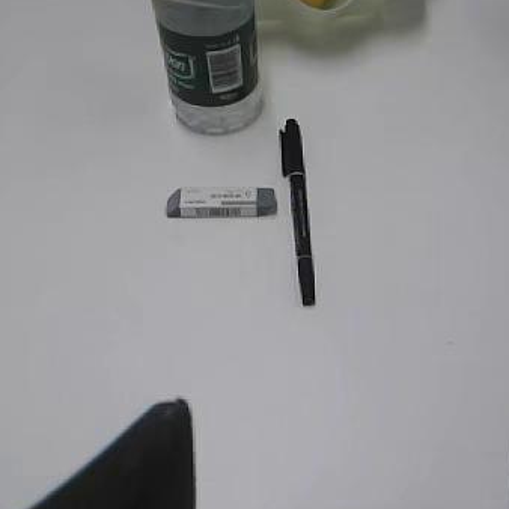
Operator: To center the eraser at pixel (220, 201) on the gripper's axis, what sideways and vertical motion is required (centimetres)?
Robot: Shift 7.3 cm left and 5.1 cm down.
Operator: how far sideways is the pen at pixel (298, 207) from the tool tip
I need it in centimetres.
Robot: 2.7 cm left or so.
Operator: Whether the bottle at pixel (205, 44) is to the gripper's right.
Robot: No.
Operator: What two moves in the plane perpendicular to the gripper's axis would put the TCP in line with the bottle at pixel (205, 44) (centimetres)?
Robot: Shift 8.0 cm left and 3.7 cm up.
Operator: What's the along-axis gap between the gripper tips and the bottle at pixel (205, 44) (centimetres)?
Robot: That'd be 34.3 cm.
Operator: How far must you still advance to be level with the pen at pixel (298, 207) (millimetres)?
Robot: Looks like 322 mm.
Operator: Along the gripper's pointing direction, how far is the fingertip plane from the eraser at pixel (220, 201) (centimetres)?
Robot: The eraser at pixel (220, 201) is 32.4 cm ahead.
